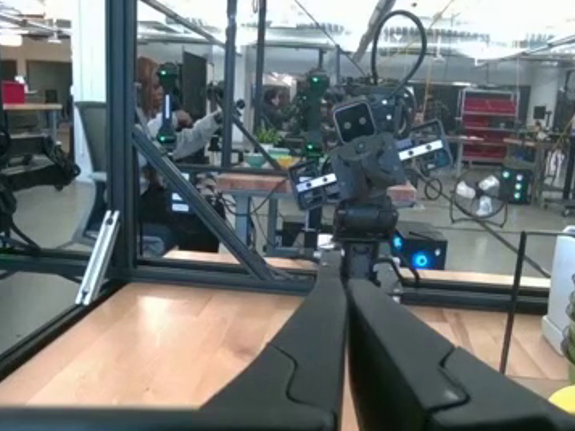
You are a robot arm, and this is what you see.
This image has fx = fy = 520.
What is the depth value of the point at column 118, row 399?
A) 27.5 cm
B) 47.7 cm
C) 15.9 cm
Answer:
B
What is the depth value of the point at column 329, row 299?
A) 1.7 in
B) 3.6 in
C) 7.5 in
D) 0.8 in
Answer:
B
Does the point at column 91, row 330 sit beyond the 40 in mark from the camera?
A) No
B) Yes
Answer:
A
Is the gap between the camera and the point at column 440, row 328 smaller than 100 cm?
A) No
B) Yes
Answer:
B
